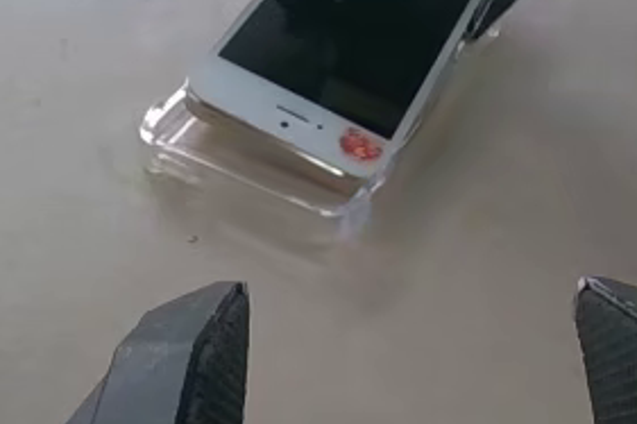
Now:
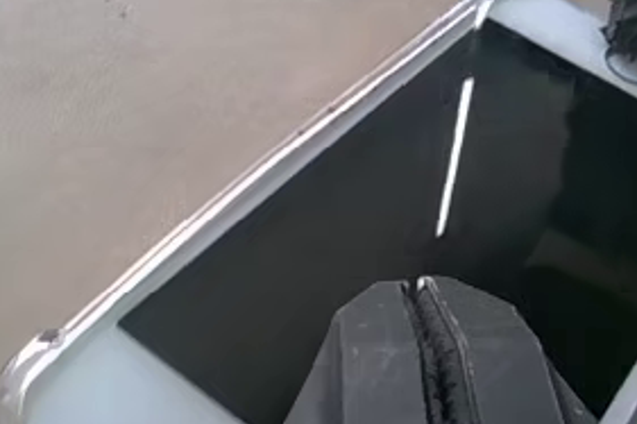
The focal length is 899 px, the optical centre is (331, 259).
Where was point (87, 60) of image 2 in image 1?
[158, 2]
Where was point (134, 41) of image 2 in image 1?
out of view
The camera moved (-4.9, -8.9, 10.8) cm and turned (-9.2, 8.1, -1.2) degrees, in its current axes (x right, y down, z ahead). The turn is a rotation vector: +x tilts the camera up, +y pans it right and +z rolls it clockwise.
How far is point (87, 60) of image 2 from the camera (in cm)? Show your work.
In image 1: (158, 2)
Lens distortion: small
With the camera's turn undone = (158, 2) rotated by (9.2, -8.1, 1.2) degrees = (13, -183)
Disparity in y = -183 − 60 = -243 px
Pixels from centre = -183 − 259 = -442 px
Depth = (focal length × move down − pixels from centre × move ahead) ÷ disparity = (899 × (-8.9) − (-442) × 10.8) ÷ (-243) = (-8001.1 − (-4773.6)) ÷ (-243) = -3227.5 ÷ (-243) = 13.3 cm
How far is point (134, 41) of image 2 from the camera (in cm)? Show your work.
In image 1: out of view, so can't triangulate
Depth ≈ 13.7 cm
